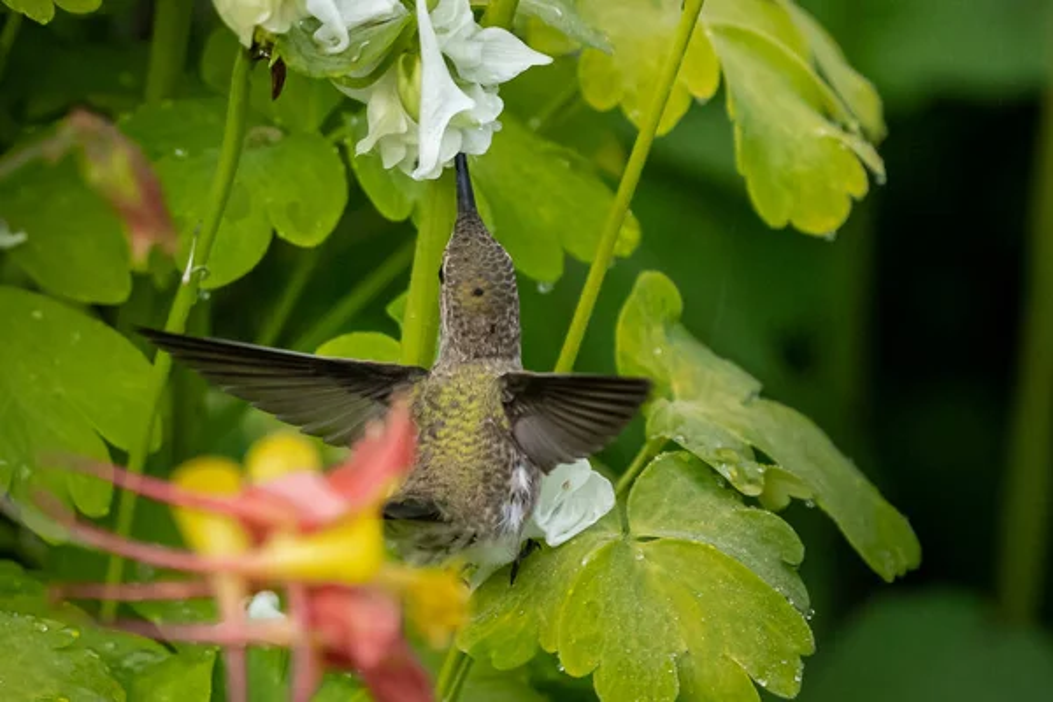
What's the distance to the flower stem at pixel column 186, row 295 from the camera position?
384mm
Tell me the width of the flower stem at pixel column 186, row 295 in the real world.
3mm
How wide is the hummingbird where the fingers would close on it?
75mm
